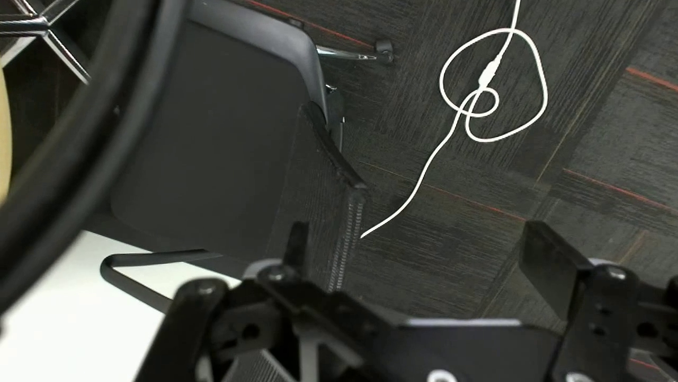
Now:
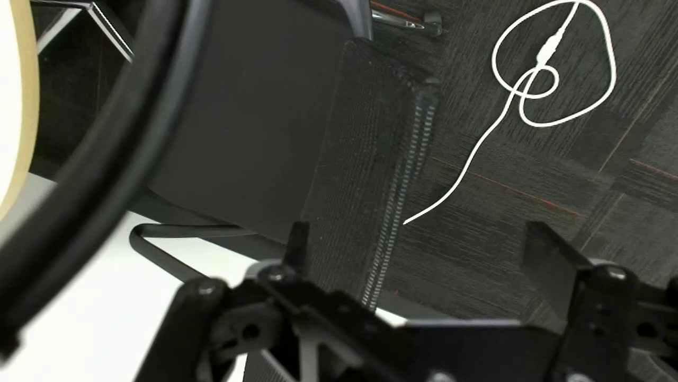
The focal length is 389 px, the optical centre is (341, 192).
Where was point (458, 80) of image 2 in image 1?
[409, 101]
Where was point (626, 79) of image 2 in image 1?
[557, 99]
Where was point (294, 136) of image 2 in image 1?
[257, 167]
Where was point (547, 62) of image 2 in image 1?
[488, 85]
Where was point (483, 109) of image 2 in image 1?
[434, 127]
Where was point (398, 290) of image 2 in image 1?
[362, 295]
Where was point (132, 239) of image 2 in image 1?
[102, 270]
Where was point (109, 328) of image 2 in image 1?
[80, 355]
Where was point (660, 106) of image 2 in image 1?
[586, 122]
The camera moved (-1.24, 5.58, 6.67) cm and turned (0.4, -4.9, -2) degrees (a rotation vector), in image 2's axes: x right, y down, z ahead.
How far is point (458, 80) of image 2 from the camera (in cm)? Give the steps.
In image 1: (409, 101)
Lens distortion: small
With the camera's turn undone = (409, 101) rotated by (-0.4, 4.9, 2) degrees = (447, 105)
Shift in y = 105 − 80 = 25 px
Pixels from centre = 105 − 192 = -87 px
Depth = (focal length × move down − pixels from centre × move ahead) ÷ shift = (389 × 5.58 − (-87) × 6.67) ÷ 25 = (2170.62 − (-580.29)) ÷ 25 = 2750.91 ÷ 25 = 110.0 cm
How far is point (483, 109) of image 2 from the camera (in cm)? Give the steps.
In image 1: (434, 127)
Lens distortion: small
With the camera's turn undone = (434, 127) rotated by (-0.4, 4.9, 2) degrees = (472, 132)
Shift in y = 132 − 109 = 23 px
Pixels from centre = 132 − 192 = -60 px
Depth = (focal length × move down − pixels from centre × move ahead) ÷ shift = (389 × 5.58 − (-60) × 6.67) ÷ 23 = (2170.62 − (-400.2)) ÷ 23 = 2570.82 ÷ 23 = 111.8 cm
